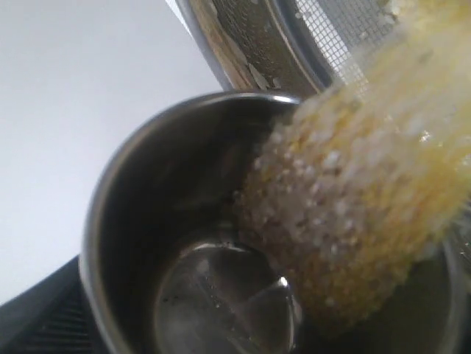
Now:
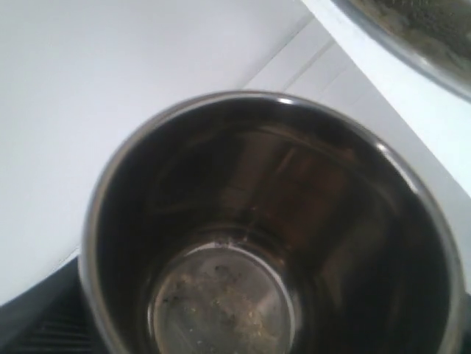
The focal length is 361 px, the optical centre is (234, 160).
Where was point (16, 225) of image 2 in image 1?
out of view
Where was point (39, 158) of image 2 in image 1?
out of view
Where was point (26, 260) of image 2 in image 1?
out of view
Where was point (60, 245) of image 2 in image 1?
out of view
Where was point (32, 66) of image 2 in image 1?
out of view
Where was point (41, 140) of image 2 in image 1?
out of view
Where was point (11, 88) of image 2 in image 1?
out of view
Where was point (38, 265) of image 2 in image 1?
out of view
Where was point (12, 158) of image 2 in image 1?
out of view
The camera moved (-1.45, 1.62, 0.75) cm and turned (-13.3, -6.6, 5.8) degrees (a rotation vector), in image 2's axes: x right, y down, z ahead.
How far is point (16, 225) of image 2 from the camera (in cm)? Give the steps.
Same point in image 1: out of view, so can't triangulate
Depth by eye ≈ 67.3 cm
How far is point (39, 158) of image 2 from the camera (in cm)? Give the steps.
Same point in image 1: out of view, so can't triangulate
Depth by eye ≈ 66.0 cm
